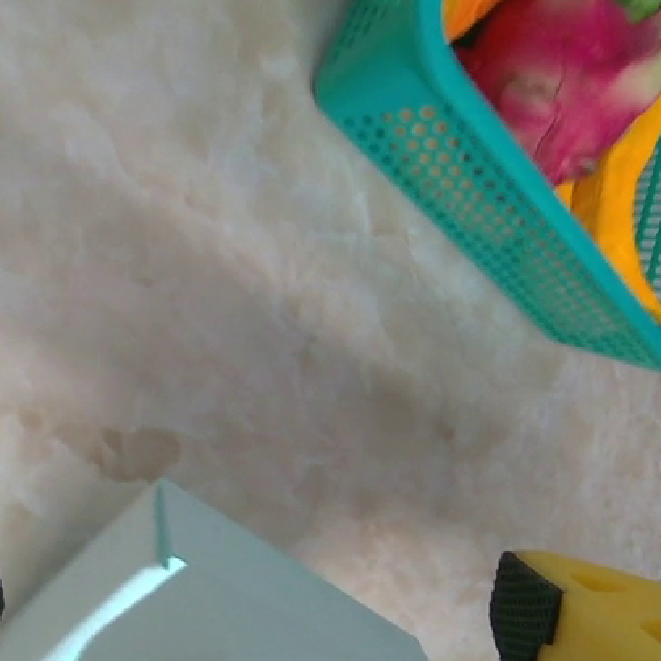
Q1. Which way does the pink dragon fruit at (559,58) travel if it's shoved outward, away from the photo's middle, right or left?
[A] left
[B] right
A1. [B]

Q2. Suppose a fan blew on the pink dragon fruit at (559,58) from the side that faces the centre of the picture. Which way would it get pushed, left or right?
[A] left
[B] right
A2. [B]

